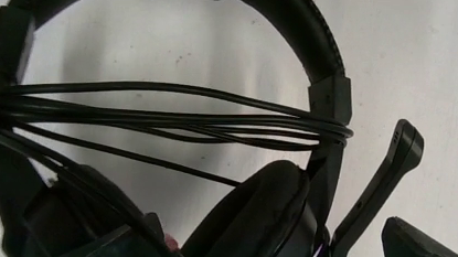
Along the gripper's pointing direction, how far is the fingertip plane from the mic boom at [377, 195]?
3.0 centimeters
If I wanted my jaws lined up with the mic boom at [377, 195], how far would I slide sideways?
Right 4.4 centimeters
